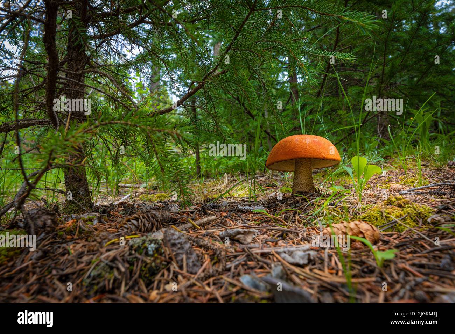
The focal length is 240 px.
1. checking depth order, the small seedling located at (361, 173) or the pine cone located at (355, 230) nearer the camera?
the pine cone
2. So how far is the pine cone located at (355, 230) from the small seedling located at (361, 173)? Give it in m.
roughly 0.145m
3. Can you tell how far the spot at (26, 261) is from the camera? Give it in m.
roughly 0.235m
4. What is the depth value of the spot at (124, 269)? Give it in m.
roughly 0.223m
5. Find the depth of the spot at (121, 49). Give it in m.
roughly 0.399m
